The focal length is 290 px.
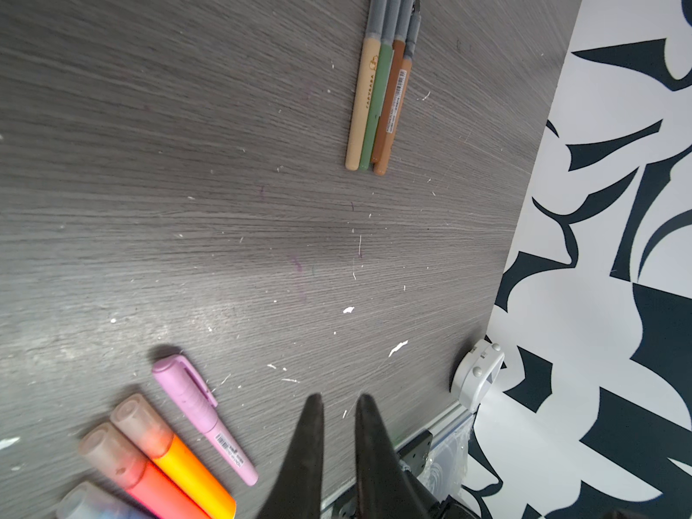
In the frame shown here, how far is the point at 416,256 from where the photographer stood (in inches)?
12.54

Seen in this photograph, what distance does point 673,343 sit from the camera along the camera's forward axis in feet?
1.413

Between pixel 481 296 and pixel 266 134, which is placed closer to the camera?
pixel 266 134

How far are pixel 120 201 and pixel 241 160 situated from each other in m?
0.063

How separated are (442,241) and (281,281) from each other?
8.49 inches

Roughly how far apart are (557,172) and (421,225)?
378 mm

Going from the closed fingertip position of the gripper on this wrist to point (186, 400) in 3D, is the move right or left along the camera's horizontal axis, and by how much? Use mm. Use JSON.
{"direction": "left", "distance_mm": 89}

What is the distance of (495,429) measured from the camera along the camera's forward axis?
2.020 ft

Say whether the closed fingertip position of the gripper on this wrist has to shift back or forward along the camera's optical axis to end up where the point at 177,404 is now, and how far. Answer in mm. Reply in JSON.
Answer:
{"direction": "forward", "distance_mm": 72}

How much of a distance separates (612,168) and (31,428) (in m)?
0.691

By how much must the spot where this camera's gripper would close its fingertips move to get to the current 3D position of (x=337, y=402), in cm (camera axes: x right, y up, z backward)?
(-0.5, -8.5, -19.8)

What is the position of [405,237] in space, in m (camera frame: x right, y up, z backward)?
(0.059, 0.021, -0.293)

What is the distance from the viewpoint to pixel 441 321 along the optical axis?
40.7 cm

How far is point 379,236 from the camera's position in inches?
10.45

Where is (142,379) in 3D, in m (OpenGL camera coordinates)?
(-0.114, -0.062, -0.161)

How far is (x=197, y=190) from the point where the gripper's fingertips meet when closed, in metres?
0.126

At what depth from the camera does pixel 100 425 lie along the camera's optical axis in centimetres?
15.3

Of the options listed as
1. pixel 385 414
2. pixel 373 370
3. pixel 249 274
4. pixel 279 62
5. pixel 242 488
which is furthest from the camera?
pixel 385 414

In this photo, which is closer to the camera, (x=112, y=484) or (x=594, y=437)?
(x=112, y=484)

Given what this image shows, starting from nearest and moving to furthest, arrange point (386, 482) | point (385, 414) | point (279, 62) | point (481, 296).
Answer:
point (386, 482) → point (279, 62) → point (385, 414) → point (481, 296)

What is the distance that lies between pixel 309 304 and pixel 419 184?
0.506ft

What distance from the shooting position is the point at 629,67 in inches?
17.61

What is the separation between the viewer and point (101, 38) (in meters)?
0.112

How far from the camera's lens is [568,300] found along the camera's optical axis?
516mm

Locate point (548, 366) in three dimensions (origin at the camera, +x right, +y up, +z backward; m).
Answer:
(0.363, -0.180, -0.541)

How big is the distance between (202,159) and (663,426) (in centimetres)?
66.9

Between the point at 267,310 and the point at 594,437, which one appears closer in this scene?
the point at 267,310
